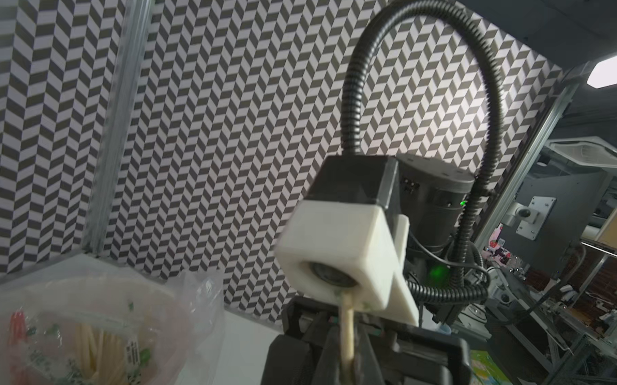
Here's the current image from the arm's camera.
The scene depth at the surface at (120,247) is 68.8 centimeters.
The scene depth at the surface at (136,372) is 27.8 centimeters.
The scene depth at the surface at (158,62) is 58.7 centimeters.
